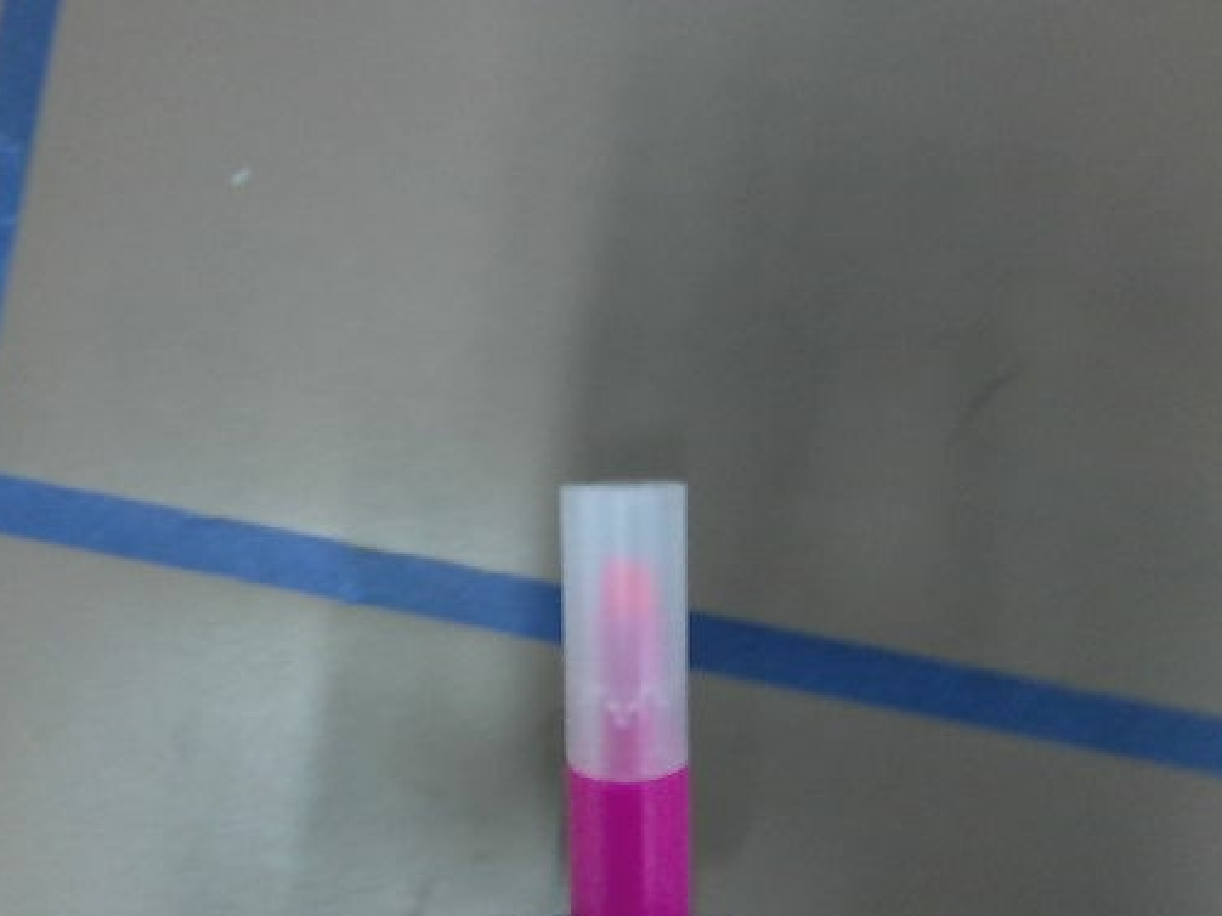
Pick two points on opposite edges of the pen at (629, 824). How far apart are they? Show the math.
True size ≈ 1.4 cm
Edge pixels: (573, 826), (687, 823)
Size in the image = sqrt((687 - 573)^2 + (826 - 823)^2) = 114 px
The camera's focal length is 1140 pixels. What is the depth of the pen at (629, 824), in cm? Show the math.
Depth = focal length * true size / size in the image = 1140 * 1.4 / 114 = 14.0 cm
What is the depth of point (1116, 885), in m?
0.201
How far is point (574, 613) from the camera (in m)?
0.144
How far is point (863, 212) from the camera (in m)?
0.188
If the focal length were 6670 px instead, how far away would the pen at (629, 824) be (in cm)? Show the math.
Depth = focal length * true size / size in the image = 6670 * 1.4 / 114 = 81.9 cm
